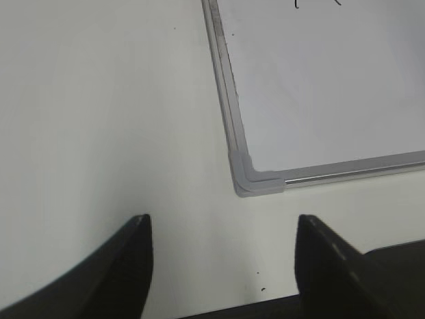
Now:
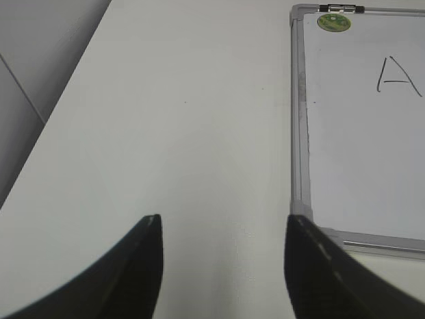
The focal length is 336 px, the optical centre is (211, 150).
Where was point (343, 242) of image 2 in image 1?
[284, 182]
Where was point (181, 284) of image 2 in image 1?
hidden
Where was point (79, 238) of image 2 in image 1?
[8, 253]
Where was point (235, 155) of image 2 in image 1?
[160, 115]
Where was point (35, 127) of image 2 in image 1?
out of view
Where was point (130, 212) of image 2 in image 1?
[58, 209]
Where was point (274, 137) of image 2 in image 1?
[197, 85]
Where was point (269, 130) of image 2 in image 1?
[191, 78]
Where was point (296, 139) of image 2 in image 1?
[221, 83]
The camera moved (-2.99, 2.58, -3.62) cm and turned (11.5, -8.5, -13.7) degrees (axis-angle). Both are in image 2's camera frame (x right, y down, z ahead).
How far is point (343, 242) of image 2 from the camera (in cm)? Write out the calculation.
Match in image 1: (284, 182)
Lens distortion: small
With the camera's turn undone = (284, 182) rotated by (-11.5, 8.5, 13.7) degrees = (324, 279)
Disparity in y = 279 − 242 = 37 px
Pixels from centre = 279 − 150 = 129 px
Depth = (focal length × move down − pixels from centre × move ahead) / disparity = (336 × 2.58 − 129 × (-3.62)) / 37 = (866.88 − (-466.98)) / 37 = 1333.86 / 37 = 36.1 cm
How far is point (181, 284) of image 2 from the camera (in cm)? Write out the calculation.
Match in image 1: hidden, so can't triangulate
Estimated depth ≈ 33.6 cm
